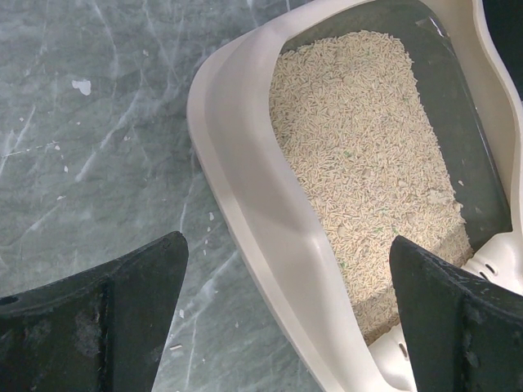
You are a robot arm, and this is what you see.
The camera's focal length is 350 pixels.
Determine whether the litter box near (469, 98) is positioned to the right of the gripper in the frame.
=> Yes.
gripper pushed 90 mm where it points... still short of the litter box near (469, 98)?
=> Yes.
